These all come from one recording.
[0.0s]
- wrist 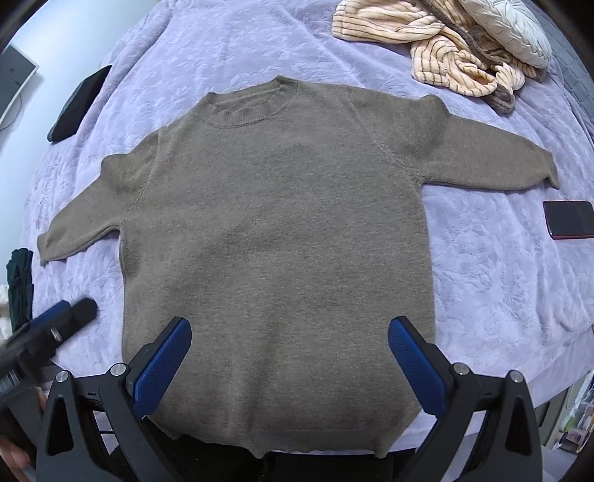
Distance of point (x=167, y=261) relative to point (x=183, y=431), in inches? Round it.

about 9 in

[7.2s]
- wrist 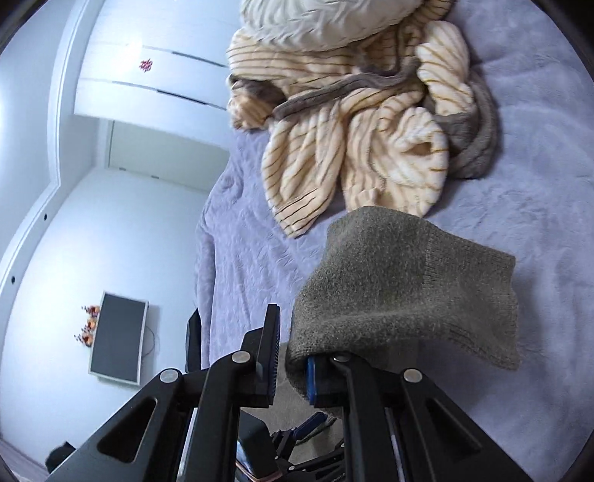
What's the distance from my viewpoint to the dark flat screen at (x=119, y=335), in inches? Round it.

about 50 in

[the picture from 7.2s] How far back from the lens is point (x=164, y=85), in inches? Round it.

about 55 in

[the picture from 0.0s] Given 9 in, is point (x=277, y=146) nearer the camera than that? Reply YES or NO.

NO

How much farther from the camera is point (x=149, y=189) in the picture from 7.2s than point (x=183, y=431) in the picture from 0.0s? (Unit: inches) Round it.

83 in

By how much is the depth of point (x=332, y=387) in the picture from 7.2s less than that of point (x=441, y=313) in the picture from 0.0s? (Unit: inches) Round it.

6 in

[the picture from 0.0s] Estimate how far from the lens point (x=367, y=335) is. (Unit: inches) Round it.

about 9 in

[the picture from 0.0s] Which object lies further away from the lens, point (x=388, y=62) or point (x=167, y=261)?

point (x=388, y=62)

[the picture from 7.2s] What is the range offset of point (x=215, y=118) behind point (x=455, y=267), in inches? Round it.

about 66 in

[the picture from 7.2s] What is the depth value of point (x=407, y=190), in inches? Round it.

about 10 in

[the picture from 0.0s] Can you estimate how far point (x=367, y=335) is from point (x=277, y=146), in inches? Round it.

about 10 in

